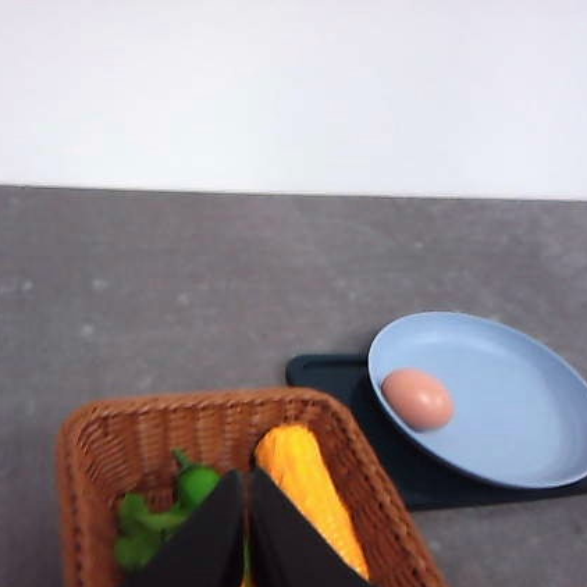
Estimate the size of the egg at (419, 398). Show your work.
Physical span ≈ 5.9 cm
Edges: (392, 371), (444, 423)
Span in the image = √((444 − 392)² + (423 − 371)²) = 74 px
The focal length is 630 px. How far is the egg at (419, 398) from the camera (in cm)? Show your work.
Depth = focal length × physical span ÷ span in the image = 630 × 5.9 ÷ 74 = 50.2 cm
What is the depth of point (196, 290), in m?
0.65
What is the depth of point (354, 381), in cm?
56.9
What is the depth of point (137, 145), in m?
0.76
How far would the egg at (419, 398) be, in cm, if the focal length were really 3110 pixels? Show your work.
Depth = focal length × physical span ÷ span in the image = 3110 × 5.9 ÷ 74 = 248.0 cm
